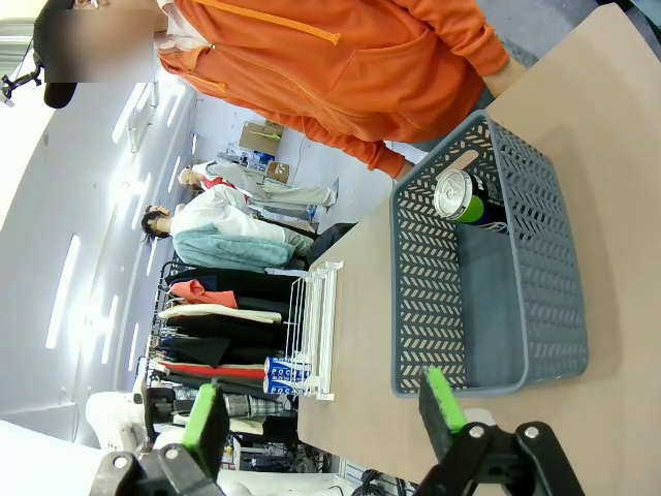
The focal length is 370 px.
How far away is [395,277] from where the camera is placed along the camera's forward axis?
502 millimetres

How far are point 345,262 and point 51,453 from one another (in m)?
2.025

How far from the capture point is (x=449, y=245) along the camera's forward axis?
0.562 m

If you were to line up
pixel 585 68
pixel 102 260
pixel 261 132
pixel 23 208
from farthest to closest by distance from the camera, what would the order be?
pixel 261 132, pixel 102 260, pixel 23 208, pixel 585 68

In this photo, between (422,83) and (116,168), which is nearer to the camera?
(422,83)

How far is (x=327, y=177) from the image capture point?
12.536ft

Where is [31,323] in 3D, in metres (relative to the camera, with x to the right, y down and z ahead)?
(-2.497, 0.571, 2.363)

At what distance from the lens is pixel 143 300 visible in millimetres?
4782

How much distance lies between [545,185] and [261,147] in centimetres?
544.2

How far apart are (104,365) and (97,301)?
2.666ft

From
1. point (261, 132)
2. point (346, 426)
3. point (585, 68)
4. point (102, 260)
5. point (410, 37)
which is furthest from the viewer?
point (261, 132)

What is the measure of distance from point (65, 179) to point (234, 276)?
2.147 m

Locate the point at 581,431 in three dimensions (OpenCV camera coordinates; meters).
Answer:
(0.264, 0.185, 0.299)

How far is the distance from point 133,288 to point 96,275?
98.2 centimetres

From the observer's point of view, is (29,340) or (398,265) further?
(29,340)

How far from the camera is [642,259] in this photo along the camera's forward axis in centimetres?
27.8

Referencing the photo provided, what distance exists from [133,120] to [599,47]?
4.614m

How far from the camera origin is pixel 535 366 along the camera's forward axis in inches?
10.98

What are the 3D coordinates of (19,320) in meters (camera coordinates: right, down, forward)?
(-2.482, 0.521, 2.196)

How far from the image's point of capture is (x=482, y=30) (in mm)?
489

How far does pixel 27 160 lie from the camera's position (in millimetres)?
2091

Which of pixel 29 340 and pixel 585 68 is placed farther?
pixel 29 340

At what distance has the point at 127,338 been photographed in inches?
168.40
